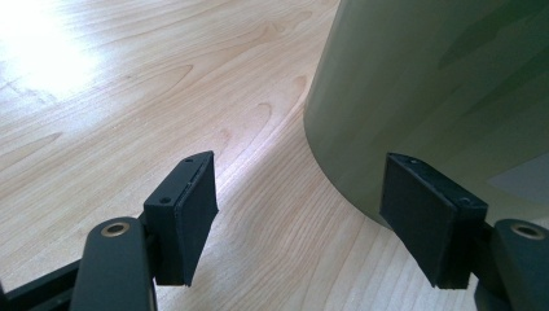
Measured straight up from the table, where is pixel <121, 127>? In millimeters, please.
0
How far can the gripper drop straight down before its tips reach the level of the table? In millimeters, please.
57
